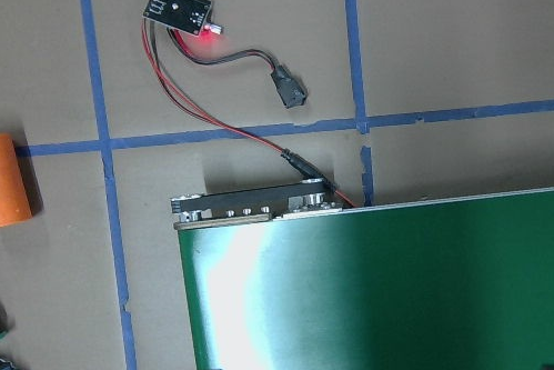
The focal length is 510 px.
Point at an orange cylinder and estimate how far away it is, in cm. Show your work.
Location: (3, 197)
Edge pixels: (6, 133), (6, 225)
Apparent span = 225 − 133 = 92 px
True span ≈ 8.1 cm
Distance = focal length × true span / apparent span = 510 × 8.1 / 92 = 44.9 cm
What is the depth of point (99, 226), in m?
0.486
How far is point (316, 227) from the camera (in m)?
0.407
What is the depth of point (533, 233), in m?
0.404
